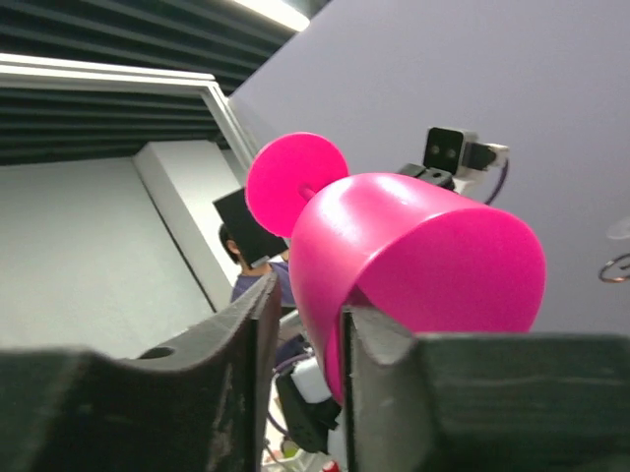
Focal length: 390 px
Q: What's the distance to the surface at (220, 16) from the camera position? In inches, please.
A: 100.0
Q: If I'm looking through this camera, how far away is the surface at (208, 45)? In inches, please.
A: 109.7
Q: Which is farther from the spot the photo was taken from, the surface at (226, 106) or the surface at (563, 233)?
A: surface at (226, 106)
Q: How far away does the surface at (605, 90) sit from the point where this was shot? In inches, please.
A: 20.1
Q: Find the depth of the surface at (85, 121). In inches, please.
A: 112.8
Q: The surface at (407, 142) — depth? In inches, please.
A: 26.0
